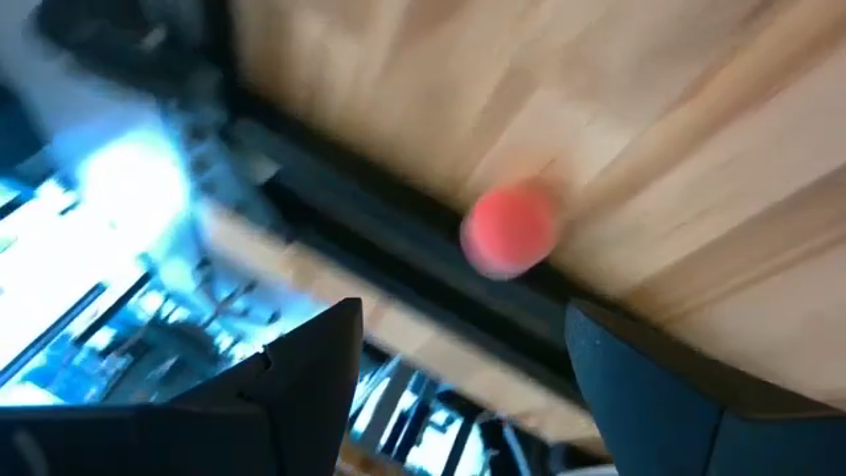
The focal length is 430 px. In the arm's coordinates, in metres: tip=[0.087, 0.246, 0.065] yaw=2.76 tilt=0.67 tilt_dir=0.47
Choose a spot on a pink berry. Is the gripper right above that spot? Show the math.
Pink berry: at (508, 228)
Where the gripper would land: (543, 172)
Offset right in the image ≈ -0.004 m
Offset up in the image ≈ -0.010 m
Image right, in the arm's axes = (cos(yaw), sin(yaw)) = (cos(2.76), sin(2.76)) = (-0.928, 0.372)
Image up, in the arm's axes = (-sin(yaw), cos(yaw)) = (-0.372, -0.928)
Move = offset right * image right + offset up * image up = -0.004 * (-0.928, 0.372) + (-0.010) * (-0.372, -0.928) = (0.007, 0.008) m
New position = tip + move = (0.087, 0.246) + (0.007, 0.008) = (0.094, 0.254) m
Distance to move = sqrt(0.007^2 + 0.008^2) = 0.011 m
Lined up (within 0.02 m)? 0.011 < 0.02, so yes
